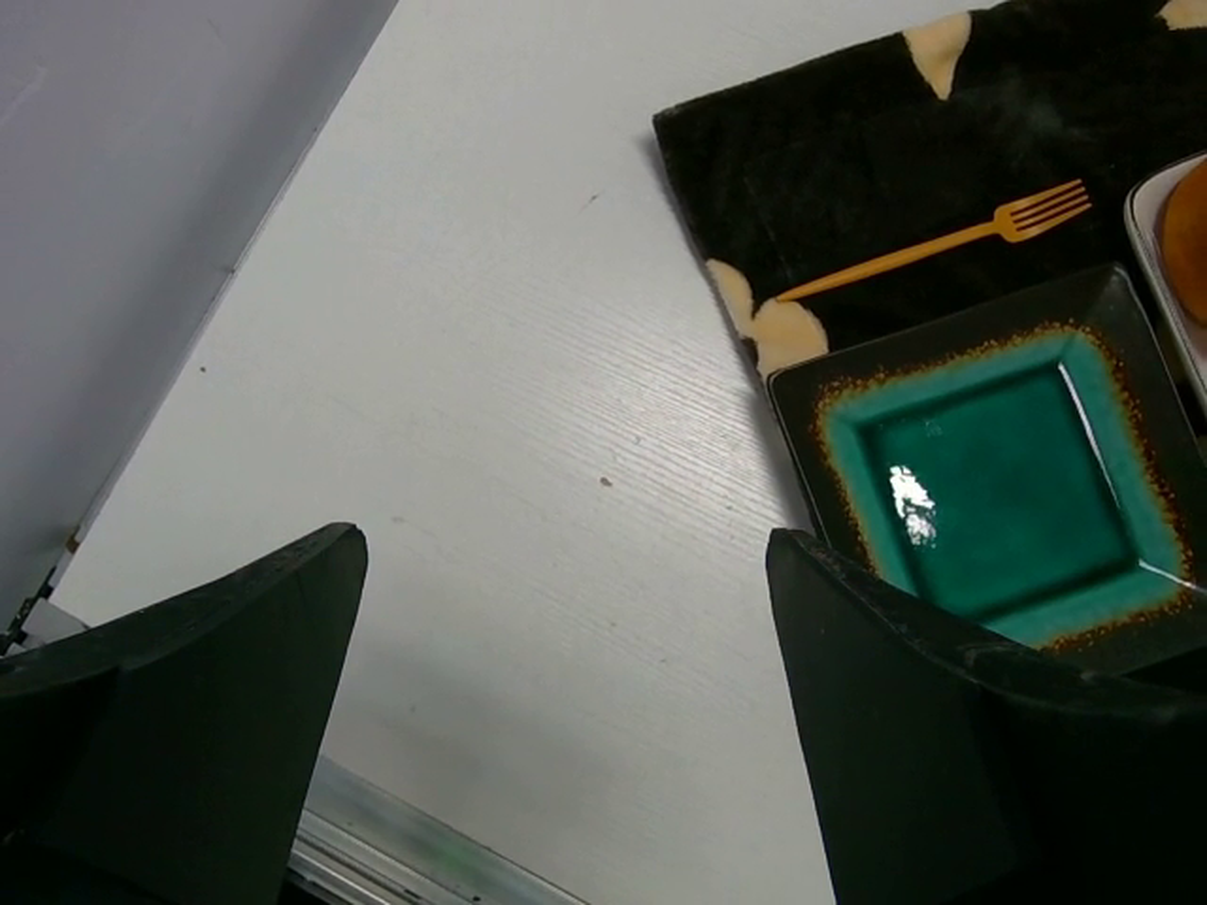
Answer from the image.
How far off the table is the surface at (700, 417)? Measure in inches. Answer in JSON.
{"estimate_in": 0.0}
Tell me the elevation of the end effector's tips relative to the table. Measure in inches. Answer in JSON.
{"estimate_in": 10.7}
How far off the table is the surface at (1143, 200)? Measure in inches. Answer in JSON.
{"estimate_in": 1.2}
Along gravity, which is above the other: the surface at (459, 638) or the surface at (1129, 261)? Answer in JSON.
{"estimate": "surface at (1129, 261)"}
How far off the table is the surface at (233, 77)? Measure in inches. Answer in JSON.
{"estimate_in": 2.1}
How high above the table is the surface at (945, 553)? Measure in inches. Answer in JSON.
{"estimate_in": 0.6}
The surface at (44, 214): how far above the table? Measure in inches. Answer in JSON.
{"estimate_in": 4.2}
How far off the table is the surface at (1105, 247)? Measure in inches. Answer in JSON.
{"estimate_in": 0.7}
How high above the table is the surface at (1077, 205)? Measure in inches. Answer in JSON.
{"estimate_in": 0.6}
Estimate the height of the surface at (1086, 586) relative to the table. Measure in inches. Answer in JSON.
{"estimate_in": 0.6}
